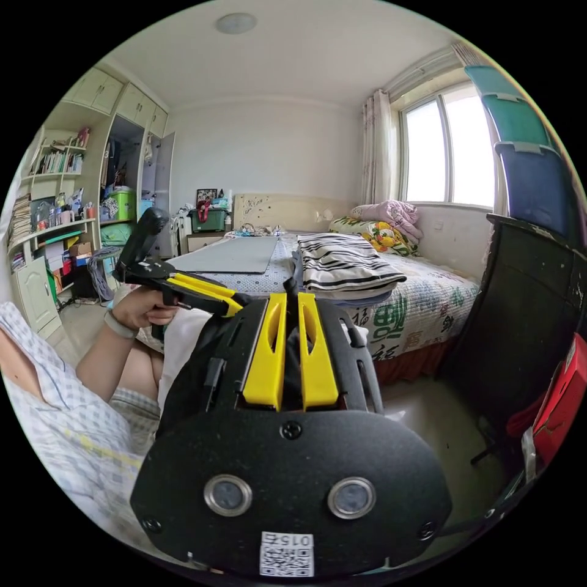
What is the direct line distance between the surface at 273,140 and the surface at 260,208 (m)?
Around 1.22 m
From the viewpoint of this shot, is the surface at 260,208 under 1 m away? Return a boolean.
False
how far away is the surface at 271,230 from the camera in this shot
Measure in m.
Around 2.32 m
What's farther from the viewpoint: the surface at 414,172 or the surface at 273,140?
The surface at 273,140
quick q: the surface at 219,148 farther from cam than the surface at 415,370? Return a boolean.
True
